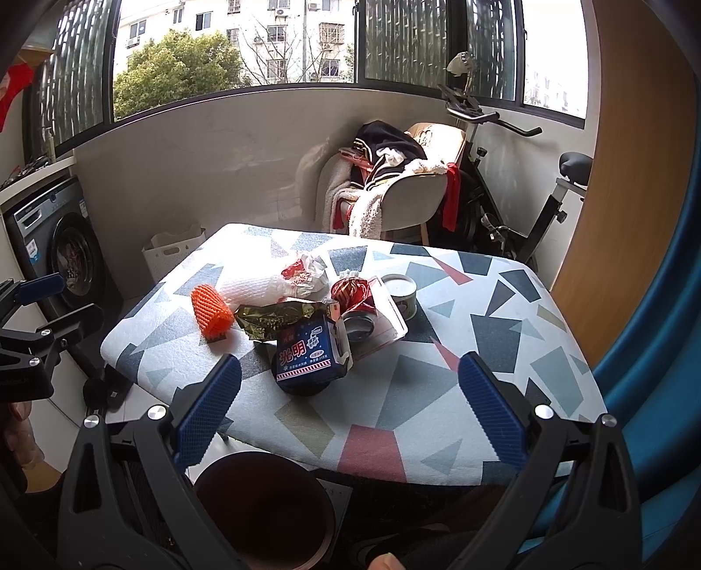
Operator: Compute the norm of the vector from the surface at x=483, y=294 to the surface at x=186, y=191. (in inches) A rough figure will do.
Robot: Around 54 inches
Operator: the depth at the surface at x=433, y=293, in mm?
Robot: Around 549 millimeters
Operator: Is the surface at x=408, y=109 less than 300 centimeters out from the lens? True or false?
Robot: True
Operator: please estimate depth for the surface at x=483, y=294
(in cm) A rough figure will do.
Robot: Around 54 centimeters
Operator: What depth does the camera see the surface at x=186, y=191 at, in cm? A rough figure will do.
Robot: Around 114 centimeters
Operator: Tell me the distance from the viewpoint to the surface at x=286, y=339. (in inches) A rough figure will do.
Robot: Around 14 inches
